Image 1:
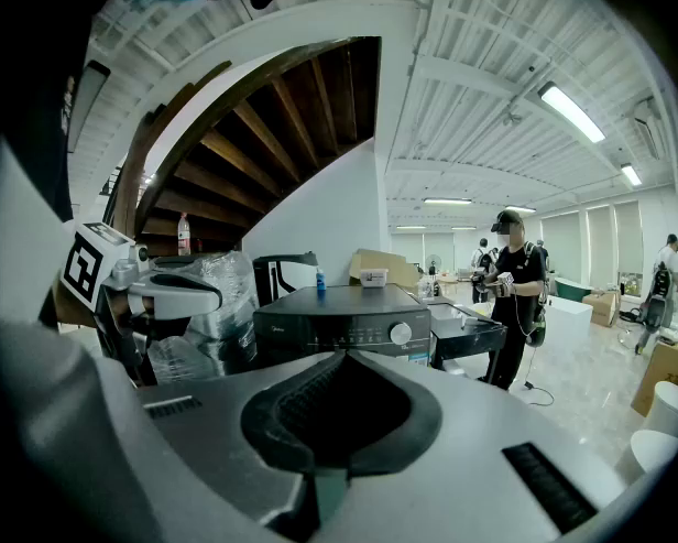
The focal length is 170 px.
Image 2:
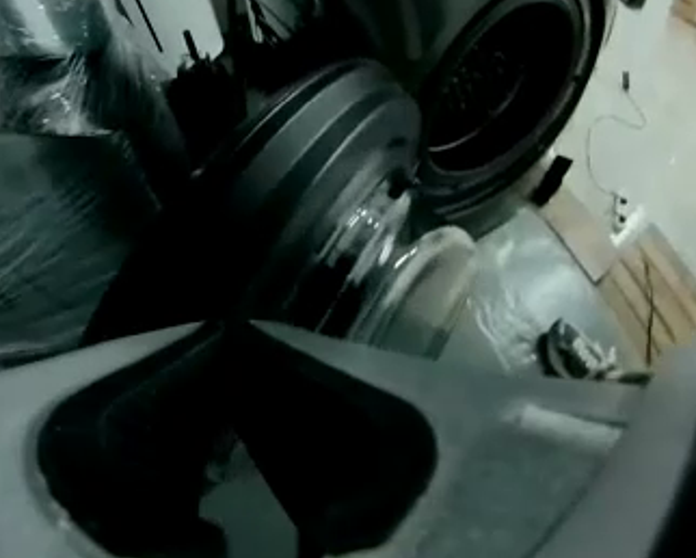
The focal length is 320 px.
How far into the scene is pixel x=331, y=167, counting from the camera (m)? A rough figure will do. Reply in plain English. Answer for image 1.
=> The range from the camera to pixel x=331, y=167 is 1.8 meters.
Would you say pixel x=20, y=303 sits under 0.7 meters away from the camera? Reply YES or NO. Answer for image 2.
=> YES
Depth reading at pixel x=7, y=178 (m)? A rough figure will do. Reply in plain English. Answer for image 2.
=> The photo places pixel x=7, y=178 at a depth of 0.2 meters.
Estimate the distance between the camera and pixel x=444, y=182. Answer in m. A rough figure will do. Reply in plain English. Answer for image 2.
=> Pixel x=444, y=182 is at a depth of 0.6 meters.
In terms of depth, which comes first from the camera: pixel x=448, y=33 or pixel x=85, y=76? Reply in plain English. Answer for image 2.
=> In the depth comparison of pixel x=448, y=33 and pixel x=85, y=76, the closer one is pixel x=85, y=76.
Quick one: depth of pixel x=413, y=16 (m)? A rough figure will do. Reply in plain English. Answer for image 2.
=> Pixel x=413, y=16 sits 0.3 meters from the camera.
